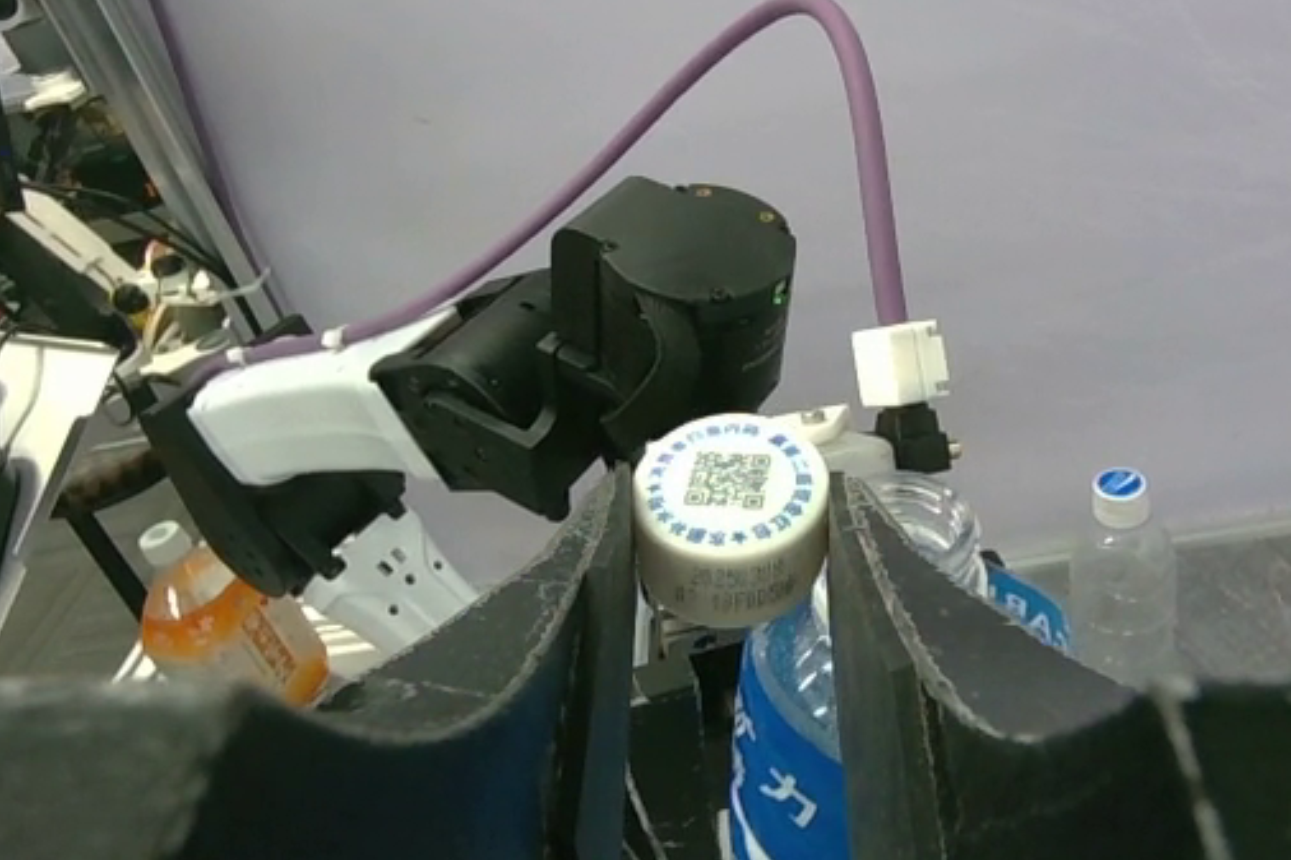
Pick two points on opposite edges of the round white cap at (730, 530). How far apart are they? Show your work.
True size ≈ 3.1 cm
Edges: (730, 414), (730, 626)
Size in pixels = 626 − 414 = 212 px
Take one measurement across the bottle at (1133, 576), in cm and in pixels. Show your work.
True size ≈ 6.1 cm
Edges: (1069, 574), (1174, 578)
Size in pixels = √((1174 − 1069)² + (578 − 574)²) = 105 px
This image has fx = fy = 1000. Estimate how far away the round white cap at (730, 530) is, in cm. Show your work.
Distance = focal length × true size ÷ size in pixels = 1000 × 3.1 ÷ 212 = 14.6 cm
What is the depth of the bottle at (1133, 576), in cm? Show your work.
Distance = focal length × true size ÷ size in pixels = 1000 × 6.1 ÷ 105 = 58.1 cm
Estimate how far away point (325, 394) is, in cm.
41.3
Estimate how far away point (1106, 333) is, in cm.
77.8
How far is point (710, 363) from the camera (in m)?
0.286
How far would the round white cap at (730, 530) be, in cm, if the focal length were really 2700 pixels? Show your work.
Distance = focal length × true size ÷ size in pixels = 2700 × 3.1 ÷ 212 = 39.5 cm
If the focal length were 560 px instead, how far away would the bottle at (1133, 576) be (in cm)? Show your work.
Distance = focal length × true size ÷ size in pixels = 560 × 6.1 ÷ 105 = 32.5 cm
